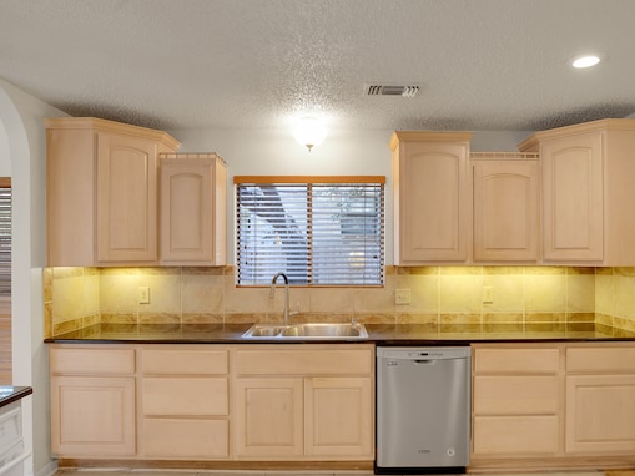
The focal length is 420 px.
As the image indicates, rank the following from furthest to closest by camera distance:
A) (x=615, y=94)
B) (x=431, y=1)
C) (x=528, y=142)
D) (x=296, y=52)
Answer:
1. (x=528, y=142)
2. (x=615, y=94)
3. (x=296, y=52)
4. (x=431, y=1)

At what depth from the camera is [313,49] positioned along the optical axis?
207 centimetres

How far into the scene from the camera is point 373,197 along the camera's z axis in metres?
3.38

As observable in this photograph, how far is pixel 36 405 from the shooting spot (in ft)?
8.75

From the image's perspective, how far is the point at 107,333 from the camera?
301cm

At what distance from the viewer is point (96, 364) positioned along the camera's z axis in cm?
276

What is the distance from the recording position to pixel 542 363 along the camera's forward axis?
2597mm

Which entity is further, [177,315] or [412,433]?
[177,315]

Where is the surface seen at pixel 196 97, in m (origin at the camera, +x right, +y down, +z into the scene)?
(-0.75, -0.88, 2.73)

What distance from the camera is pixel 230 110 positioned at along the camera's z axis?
116 inches

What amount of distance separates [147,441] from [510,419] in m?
2.35

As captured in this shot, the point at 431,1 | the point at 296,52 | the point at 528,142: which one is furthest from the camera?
the point at 528,142

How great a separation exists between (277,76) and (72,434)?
257cm

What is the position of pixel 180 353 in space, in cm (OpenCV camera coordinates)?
(-88, 75, 274)

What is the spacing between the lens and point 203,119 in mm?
3148

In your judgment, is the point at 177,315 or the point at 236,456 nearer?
the point at 236,456

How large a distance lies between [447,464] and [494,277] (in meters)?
1.44

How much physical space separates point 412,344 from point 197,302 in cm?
173

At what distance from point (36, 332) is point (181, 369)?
2.99 feet

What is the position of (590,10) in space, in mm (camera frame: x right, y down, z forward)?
(1119, -929, 1686)

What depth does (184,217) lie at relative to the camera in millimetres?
3047

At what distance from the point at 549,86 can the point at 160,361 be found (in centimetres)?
294

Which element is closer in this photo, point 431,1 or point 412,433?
point 431,1
